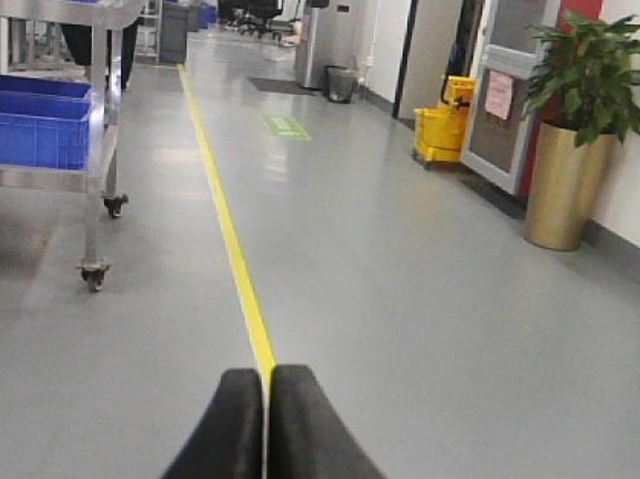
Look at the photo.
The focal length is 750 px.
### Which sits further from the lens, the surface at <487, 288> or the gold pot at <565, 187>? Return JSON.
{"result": "gold pot at <565, 187>"}

